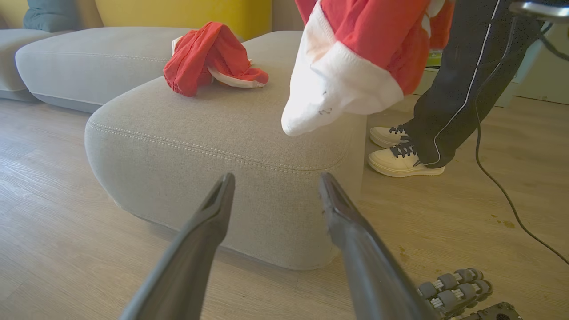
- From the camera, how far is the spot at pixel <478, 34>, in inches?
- I'd estimate 19.3 in.
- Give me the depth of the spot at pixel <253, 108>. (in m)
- I'd say 0.394 m.
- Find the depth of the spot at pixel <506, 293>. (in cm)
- Depth: 49.1 cm.
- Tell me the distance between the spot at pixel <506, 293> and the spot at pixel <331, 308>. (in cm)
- Somewhere around 43.7 cm.
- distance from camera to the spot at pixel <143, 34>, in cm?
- Close to 101.6 cm.
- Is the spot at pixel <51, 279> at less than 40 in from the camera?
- yes
